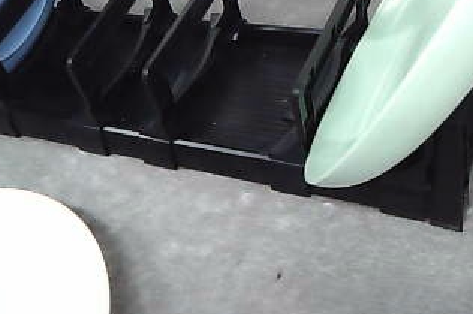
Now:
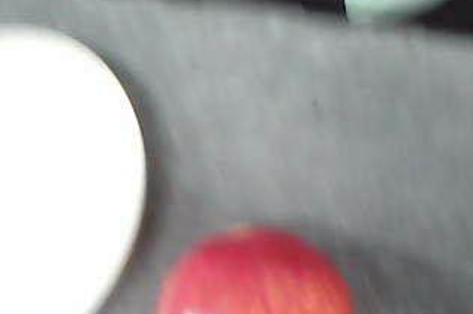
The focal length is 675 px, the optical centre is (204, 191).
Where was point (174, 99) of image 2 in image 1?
[147, 262]
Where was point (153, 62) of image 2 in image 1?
[130, 227]
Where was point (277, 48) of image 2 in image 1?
[246, 221]
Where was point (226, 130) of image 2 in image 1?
[193, 294]
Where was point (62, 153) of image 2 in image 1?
[33, 308]
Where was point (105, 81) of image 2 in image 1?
[83, 241]
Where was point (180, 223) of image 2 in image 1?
out of view
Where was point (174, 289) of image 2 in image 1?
out of view
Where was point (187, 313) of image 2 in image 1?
out of view
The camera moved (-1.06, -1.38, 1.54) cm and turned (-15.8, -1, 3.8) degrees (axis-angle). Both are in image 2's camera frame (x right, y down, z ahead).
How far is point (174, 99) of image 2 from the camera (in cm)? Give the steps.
Match in image 1: (147, 262)
Lens distortion: small
With the camera's turn undone = (147, 262) rotated by (15.8, 1, -3.8) degrees = (157, 78)
Disparity in y = 78 - 99 = -21 px
Pixels from centre = 78 - 191 = -113 px
Depth = (focal length × move down - pixels from centre × move ahead) / disparity = (675 × (-1.38) - (-113) × 1.54) / (-21) = (-931.5 - (-174.02)) / (-21) = -757.48 / (-21) = 36.1 cm
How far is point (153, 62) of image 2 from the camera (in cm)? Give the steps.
Match in image 1: (130, 227)
Lens distortion: small
With the camera's turn undone = (130, 227) rotated by (15.8, 1, -3.8) degrees = (137, 43)
Disparity in y = 43 - 62 = -19 px
Pixels from centre = 43 - 191 = -148 px
Depth = (focal length × move down - pixels from centre × move ahead) / disparity = (675 × (-1.38) - (-148) × 1.54) / (-19) = (-931.5 - (-227.92)) / (-19) = -703.58 / (-19) = 37.0 cm
